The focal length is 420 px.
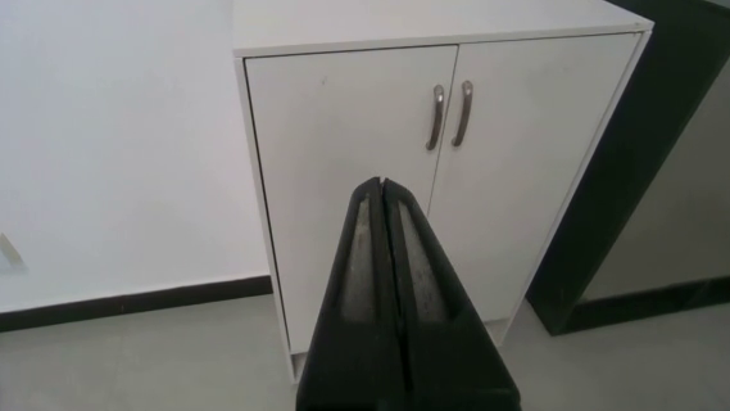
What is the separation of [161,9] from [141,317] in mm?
859

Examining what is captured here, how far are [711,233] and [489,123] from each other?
788mm

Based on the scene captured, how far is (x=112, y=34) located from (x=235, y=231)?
535 mm

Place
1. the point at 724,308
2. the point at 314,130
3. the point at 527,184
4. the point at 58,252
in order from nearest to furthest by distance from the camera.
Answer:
the point at 314,130 < the point at 527,184 < the point at 58,252 < the point at 724,308

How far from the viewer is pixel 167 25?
0.73m

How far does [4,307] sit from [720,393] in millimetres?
1931

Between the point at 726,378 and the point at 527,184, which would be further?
the point at 726,378

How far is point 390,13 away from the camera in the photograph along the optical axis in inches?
22.54

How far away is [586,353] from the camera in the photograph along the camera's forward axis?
3.905ft

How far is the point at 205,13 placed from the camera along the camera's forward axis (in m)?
0.74

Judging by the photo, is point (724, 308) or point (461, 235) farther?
point (724, 308)

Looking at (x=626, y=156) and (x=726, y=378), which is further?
(x=726, y=378)

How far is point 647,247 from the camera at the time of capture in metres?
1.01

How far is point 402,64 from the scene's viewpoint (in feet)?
1.75

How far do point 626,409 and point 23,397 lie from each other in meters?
1.55

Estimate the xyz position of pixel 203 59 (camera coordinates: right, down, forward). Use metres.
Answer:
(-0.309, -0.278, 0.786)

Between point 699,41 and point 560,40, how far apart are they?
1.044ft

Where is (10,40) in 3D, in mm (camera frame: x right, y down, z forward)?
(-609, -284, 690)

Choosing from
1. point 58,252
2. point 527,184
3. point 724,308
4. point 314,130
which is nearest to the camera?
point 314,130

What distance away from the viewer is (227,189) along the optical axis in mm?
994

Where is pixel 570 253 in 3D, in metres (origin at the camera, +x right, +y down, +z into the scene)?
(0.528, 0.124, 1.094)

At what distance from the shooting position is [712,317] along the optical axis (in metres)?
1.29

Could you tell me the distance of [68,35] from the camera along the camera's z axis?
0.71 meters
